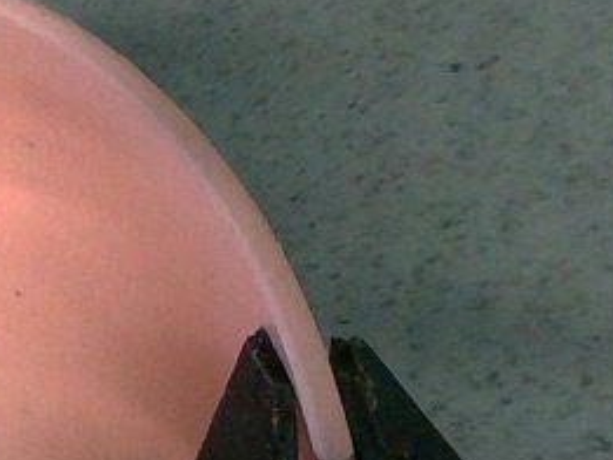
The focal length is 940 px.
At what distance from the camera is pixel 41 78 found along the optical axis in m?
0.10

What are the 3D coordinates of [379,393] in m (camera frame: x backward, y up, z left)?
(-0.088, -0.015, -0.006)

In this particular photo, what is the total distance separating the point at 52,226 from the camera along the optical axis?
0.415ft

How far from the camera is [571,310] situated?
0.818 feet

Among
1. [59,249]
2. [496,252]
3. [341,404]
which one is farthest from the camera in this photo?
[496,252]

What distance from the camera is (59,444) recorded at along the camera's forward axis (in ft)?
0.43

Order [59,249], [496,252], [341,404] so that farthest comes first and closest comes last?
[496,252] → [59,249] → [341,404]

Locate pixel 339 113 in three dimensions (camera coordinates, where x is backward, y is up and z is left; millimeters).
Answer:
(-275, 34, -9)

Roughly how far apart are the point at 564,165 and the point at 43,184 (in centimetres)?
17.8

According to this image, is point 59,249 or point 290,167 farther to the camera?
point 290,167

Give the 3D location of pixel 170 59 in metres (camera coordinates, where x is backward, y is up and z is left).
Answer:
(-0.286, 0.053, 0.042)

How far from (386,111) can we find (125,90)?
192 mm

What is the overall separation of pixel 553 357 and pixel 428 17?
0.11m

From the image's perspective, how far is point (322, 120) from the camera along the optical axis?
0.27 m

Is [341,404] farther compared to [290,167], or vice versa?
[290,167]

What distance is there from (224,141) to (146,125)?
0.18 m

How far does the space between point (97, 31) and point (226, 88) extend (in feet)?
0.16

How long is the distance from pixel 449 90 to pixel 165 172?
0.19 m

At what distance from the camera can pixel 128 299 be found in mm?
126

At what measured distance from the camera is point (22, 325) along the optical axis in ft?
0.44

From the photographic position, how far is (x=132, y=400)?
0.427ft

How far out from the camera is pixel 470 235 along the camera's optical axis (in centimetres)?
25.9

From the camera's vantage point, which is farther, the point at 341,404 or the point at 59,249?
the point at 59,249
